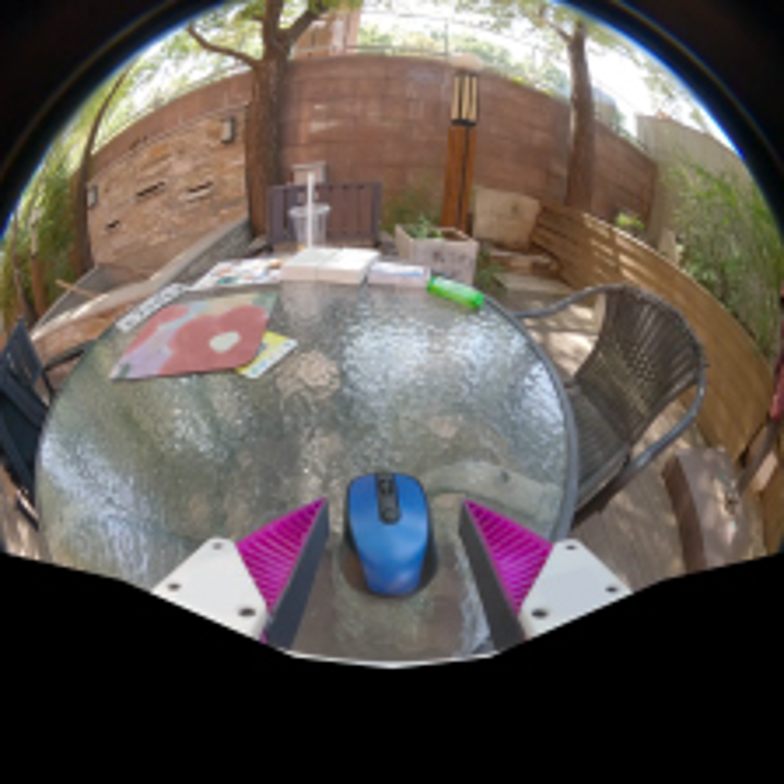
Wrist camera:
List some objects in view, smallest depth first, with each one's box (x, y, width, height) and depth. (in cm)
blue computer mouse: [343, 472, 91, 126]; 17.2 cm
floral mouse pad: [112, 290, 164, 88]; 37.1 cm
green bottle: [427, 276, 56, 32]; 46.7 cm
white book: [280, 248, 98, 36]; 49.3 cm
white book: [368, 262, 62, 25]; 49.4 cm
clear plastic cup: [290, 203, 39, 45]; 53.1 cm
black wicker chair: [514, 284, 193, 241]; 63.9 cm
wooden bench: [266, 182, 116, 66]; 108.3 cm
wooden planter box: [396, 224, 84, 63]; 165.0 cm

